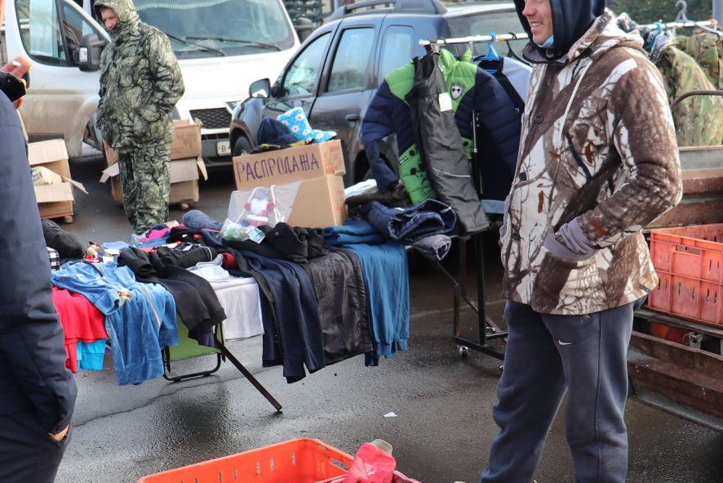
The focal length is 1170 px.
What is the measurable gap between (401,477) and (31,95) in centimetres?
1202

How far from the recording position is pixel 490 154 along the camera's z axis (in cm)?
716

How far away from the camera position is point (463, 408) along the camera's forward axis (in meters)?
6.41

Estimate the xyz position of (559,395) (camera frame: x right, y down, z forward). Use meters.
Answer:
(0.72, 0.56, 4.28)

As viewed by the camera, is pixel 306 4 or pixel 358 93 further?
pixel 306 4

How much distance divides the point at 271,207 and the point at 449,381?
156cm

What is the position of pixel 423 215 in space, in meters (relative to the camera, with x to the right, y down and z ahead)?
(0.33, -0.14, 6.33)

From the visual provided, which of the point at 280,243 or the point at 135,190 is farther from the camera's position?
the point at 135,190

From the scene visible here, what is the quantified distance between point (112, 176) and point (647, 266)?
10.7 m

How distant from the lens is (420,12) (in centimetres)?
997

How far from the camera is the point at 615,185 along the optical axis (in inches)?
156

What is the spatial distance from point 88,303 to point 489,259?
15.8ft

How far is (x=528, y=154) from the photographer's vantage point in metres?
4.18

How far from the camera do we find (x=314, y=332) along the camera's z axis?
230 inches

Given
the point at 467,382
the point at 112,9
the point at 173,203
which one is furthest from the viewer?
the point at 173,203

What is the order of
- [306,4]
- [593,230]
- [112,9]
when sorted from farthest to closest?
[306,4] > [112,9] > [593,230]

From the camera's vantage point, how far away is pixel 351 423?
6.25 meters

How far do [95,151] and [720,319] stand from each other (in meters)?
11.7

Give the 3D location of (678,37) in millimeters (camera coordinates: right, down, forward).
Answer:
(2348, -1510, 8791)

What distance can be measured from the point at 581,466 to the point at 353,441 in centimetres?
200

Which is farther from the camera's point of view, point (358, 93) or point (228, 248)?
point (358, 93)

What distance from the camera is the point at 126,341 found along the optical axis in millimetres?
5459

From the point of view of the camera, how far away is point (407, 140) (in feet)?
23.4
